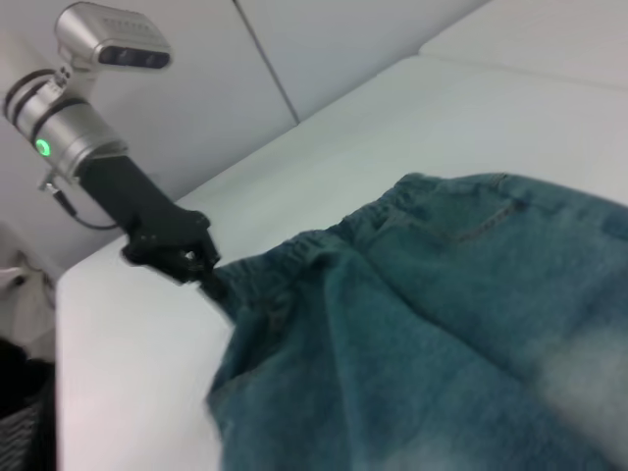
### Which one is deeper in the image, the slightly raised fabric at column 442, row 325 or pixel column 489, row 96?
Pixel column 489, row 96, it's more distant.

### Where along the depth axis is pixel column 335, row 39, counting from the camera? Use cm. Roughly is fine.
Roughly 81 cm from the viewpoint.

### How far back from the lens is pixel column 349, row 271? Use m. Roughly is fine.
The depth is 0.46 m.

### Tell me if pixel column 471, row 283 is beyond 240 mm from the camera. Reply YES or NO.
YES

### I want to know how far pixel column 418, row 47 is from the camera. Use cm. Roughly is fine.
Depth: 86 cm.

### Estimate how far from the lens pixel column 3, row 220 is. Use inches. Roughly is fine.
Roughly 31 in.

